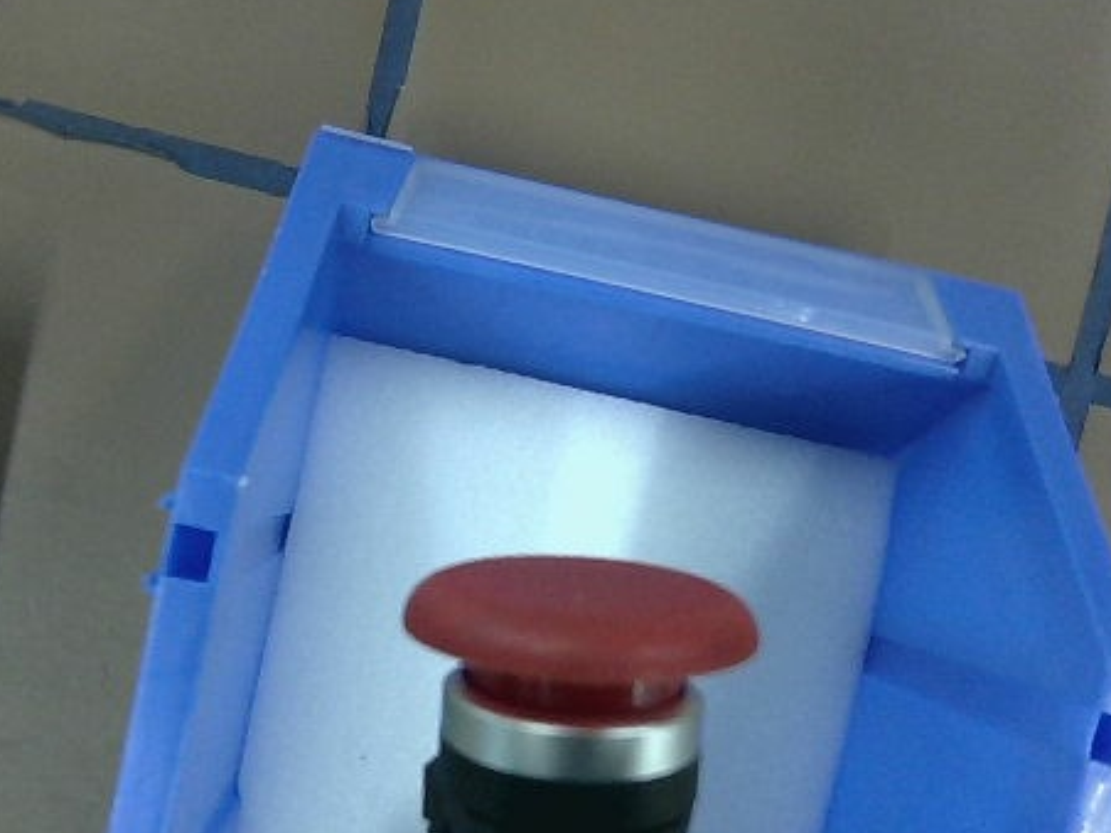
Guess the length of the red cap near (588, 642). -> 4.2 centimetres
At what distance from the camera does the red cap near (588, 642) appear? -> 12.9 centimetres
